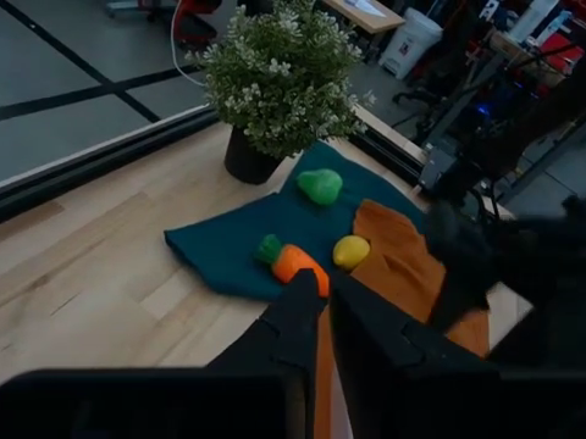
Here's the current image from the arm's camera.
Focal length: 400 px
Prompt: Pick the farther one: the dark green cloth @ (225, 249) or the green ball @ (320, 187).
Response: The green ball.

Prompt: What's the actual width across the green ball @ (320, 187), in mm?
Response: 59 mm.

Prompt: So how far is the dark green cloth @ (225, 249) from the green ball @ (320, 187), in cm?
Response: 17.7 cm.

